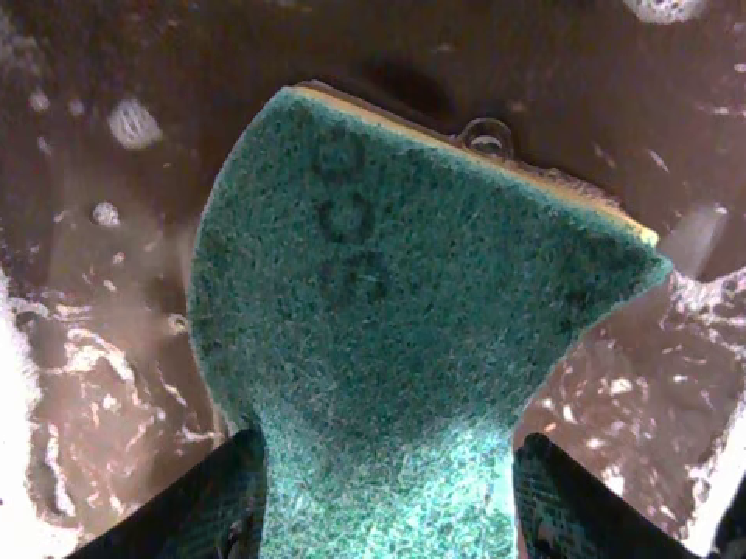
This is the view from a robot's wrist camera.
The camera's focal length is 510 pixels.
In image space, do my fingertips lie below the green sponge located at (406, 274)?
yes

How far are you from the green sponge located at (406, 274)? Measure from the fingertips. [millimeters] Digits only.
40

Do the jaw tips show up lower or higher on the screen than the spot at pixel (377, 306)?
lower

